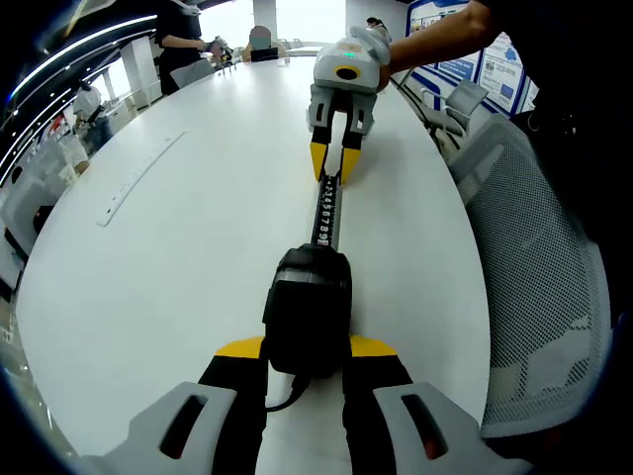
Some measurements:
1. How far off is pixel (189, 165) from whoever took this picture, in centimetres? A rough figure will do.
31 cm.
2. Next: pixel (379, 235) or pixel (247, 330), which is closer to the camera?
Pixel (247, 330).
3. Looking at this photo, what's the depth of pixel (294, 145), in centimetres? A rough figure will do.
33 cm.
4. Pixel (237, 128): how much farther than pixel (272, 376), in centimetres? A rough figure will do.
24 cm.
